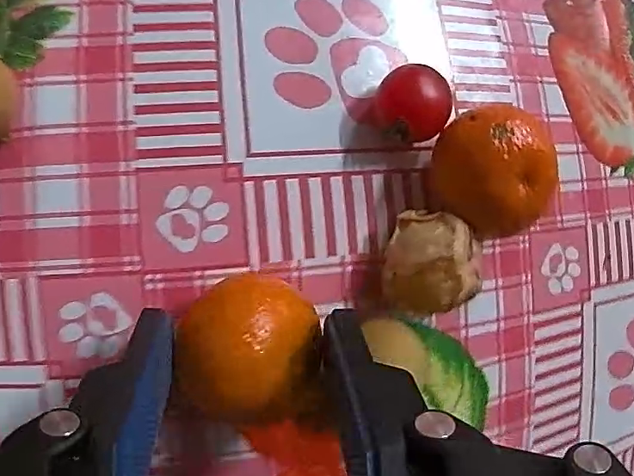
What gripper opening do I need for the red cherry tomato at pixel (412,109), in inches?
That'd be about 0.9 inches.
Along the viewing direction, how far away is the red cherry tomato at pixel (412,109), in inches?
Looks like 5.7 inches.
